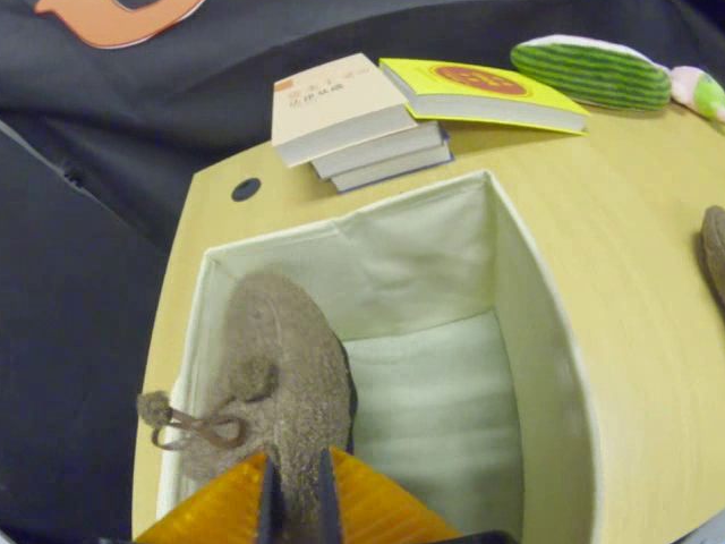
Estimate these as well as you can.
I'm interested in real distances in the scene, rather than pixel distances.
The spot at pixel x=521, y=482 and the spot at pixel x=77, y=100 are 968 millimeters apart.
In terms of distance to the camera, between the spot at pixel x=71, y=119 and the spot at pixel x=521, y=482 the larger belongs to the spot at pixel x=71, y=119.
In the depth comparison of the spot at pixel x=186, y=91 and the spot at pixel x=444, y=373, the closer one is the spot at pixel x=444, y=373.
The distance from the camera to the spot at pixel x=77, y=100 is 519 millimeters.
